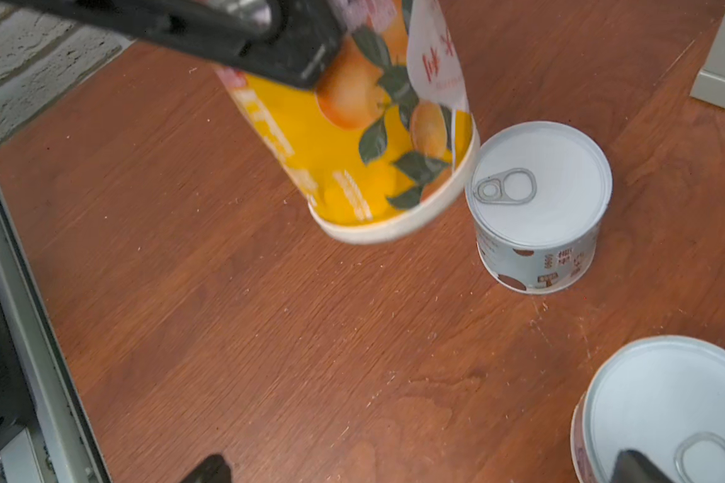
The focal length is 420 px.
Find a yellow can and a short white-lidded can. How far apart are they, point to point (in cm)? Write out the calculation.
Yellow can: pixel (371, 139), depth ~ 11.4 cm
Short white-lidded can: pixel (540, 189), depth ~ 22.5 cm
Difference across the image ~ 7.7 cm
Depth difference = 22.5 - 11.4 = 11.1 cm
Total distance = sqrt(difference across the image**2 + depth difference**2) = sqrt(7.7**2 + 11.1**2) = 13.5 cm
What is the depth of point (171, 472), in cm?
26.3
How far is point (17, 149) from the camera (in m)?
0.463
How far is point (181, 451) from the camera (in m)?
0.267
